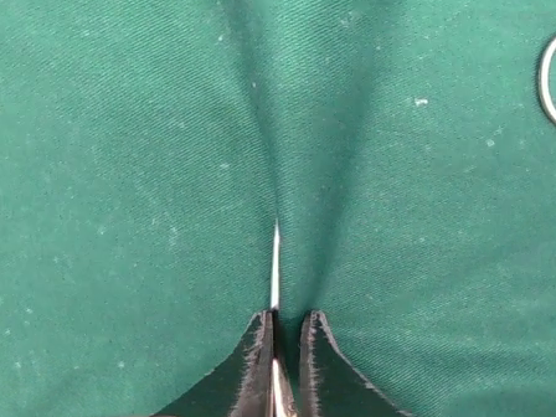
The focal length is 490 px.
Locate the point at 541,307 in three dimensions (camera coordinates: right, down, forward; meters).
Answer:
(0.081, 0.030, 0.140)

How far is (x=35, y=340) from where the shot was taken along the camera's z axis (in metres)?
0.146

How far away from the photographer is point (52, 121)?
0.453 feet

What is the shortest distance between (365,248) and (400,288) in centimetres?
1.6

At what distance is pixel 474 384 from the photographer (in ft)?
0.473

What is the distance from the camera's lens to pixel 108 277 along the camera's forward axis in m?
0.143

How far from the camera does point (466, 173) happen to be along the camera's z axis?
136 millimetres

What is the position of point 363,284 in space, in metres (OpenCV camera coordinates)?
(0.025, 0.023, 0.140)

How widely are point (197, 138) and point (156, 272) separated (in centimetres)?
4.0

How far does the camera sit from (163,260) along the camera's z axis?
14.2cm

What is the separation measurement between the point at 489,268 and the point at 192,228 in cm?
8.8

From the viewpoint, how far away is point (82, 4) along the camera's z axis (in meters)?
0.134

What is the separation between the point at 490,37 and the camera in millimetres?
132

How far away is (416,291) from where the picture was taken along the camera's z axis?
0.458ft

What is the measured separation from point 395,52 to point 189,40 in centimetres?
5.6

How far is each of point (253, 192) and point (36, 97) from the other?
0.208 feet

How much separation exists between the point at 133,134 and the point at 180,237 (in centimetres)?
3.1

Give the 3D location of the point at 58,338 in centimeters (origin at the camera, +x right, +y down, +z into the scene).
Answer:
(-6.4, 3.8, 14.6)
